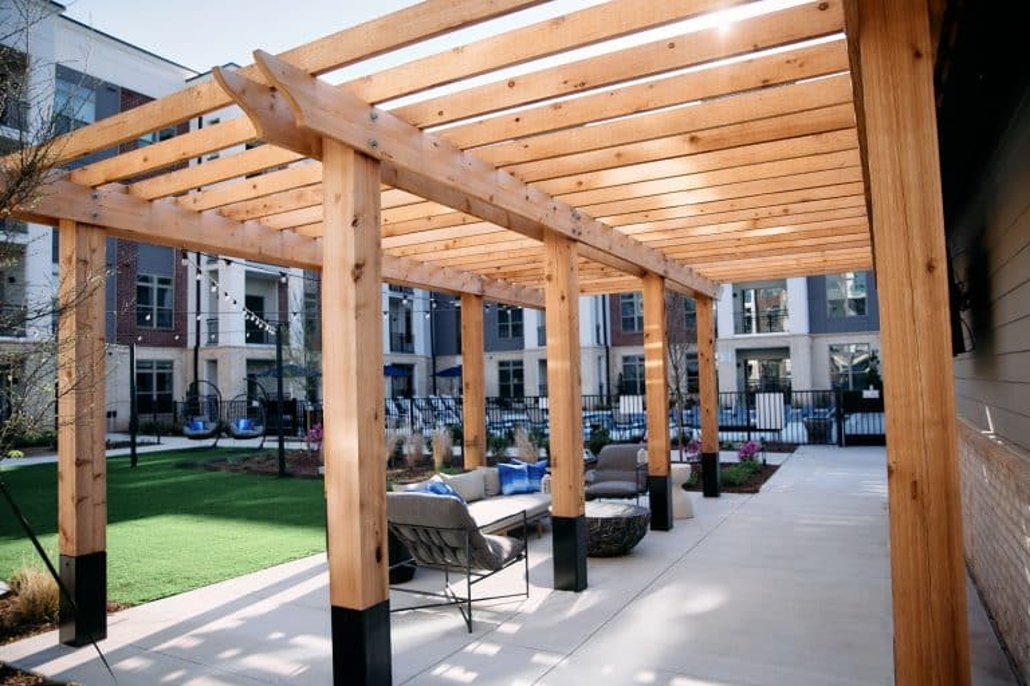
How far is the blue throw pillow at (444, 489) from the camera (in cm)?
534.8
